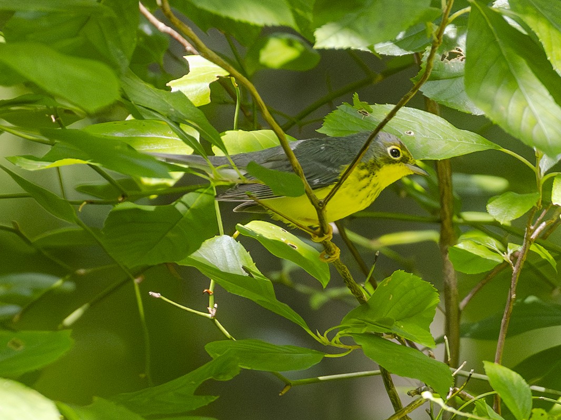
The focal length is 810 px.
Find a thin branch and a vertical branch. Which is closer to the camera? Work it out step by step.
Thin branch: at (342, 92), depth: about 45.8 cm
Vertical branch: at (446, 263), depth: about 40.3 cm
Compare the depths: 40.3 < 45.8
Closer: vertical branch
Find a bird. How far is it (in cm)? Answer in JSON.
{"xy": [316, 173], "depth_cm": 41.4}
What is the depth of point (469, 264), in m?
0.310
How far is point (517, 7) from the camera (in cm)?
23.9
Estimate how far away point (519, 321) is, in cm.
39.9
